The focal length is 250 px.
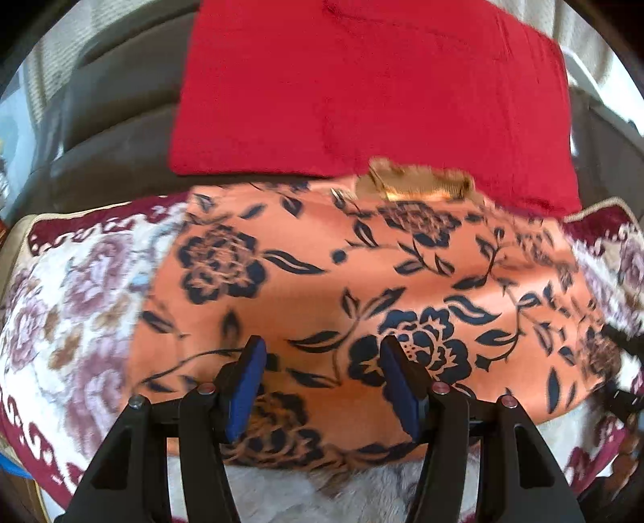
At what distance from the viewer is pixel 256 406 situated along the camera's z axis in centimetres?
10.7

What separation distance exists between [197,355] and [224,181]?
273 millimetres

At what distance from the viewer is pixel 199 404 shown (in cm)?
6.5

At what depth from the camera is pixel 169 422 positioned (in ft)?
0.20

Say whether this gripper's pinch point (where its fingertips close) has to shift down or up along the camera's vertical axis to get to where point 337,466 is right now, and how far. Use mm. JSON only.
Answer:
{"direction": "down", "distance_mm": 59}

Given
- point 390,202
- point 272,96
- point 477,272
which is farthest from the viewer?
point 272,96

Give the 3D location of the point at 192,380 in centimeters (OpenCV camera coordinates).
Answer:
(-7.0, 5.6, 11.4)

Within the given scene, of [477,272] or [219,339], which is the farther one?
[477,272]

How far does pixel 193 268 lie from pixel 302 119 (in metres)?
0.26

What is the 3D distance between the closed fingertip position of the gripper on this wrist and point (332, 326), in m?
0.01

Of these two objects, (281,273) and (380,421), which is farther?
(281,273)

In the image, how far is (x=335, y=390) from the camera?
0.374 ft

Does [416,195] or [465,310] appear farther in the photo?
[416,195]

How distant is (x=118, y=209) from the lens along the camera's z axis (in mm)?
289

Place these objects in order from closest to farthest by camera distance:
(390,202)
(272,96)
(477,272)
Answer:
(477,272)
(390,202)
(272,96)

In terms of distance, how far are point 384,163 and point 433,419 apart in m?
0.24

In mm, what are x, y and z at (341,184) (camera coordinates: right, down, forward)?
(21, -95, 240)

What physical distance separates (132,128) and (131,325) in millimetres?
358

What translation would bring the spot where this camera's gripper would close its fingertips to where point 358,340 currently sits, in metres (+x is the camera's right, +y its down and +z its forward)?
(0.021, 0.000, 0.001)

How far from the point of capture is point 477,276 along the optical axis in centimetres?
15.4

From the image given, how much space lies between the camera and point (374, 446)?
9.8cm

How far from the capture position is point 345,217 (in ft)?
0.64

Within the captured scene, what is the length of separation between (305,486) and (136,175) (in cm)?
45.2

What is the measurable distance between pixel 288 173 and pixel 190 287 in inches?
9.19

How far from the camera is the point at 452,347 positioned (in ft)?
0.41

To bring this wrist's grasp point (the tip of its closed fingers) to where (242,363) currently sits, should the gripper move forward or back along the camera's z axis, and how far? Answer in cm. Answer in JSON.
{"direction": "back", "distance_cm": 4.0}

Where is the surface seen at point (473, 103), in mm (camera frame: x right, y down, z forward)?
(256, -293, 280)
